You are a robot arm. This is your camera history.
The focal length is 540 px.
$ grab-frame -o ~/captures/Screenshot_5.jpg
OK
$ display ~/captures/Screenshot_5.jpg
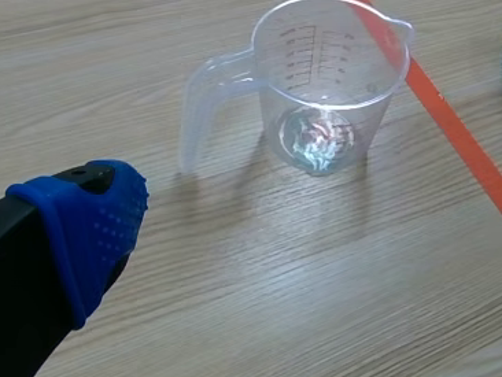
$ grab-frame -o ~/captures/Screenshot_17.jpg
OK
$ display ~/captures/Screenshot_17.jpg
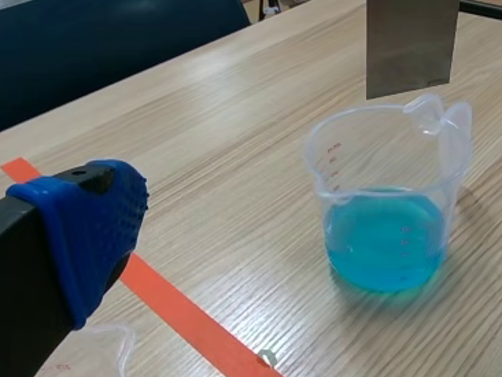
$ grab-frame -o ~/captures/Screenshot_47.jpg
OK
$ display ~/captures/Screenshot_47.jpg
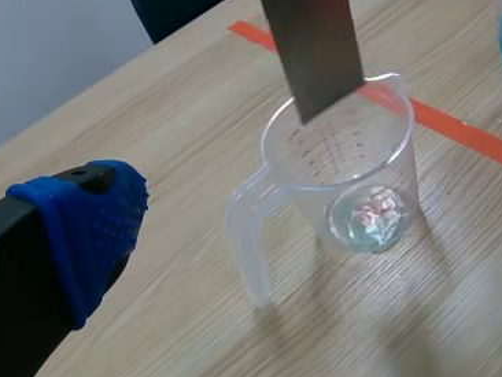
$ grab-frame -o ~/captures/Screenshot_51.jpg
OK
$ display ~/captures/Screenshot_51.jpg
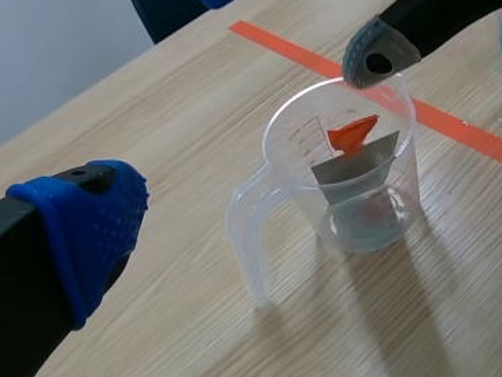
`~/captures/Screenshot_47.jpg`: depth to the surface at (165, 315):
38.7 cm
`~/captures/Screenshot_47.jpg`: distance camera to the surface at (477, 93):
41.5 cm
